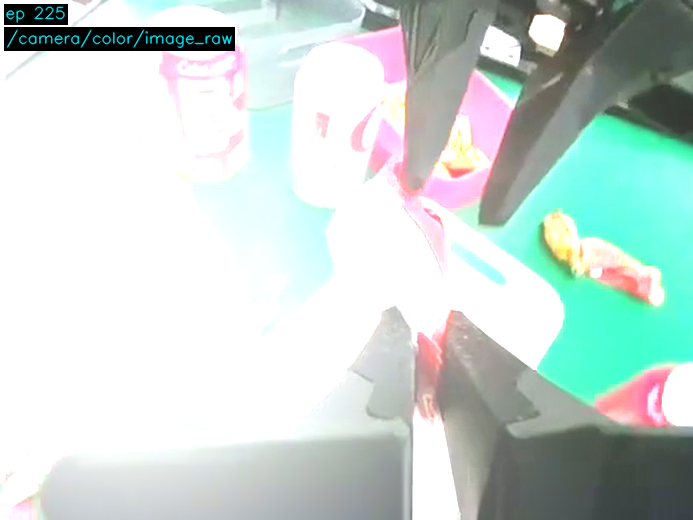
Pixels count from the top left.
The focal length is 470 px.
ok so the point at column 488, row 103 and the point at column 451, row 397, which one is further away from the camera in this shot The point at column 488, row 103
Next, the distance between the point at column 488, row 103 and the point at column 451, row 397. 414 mm
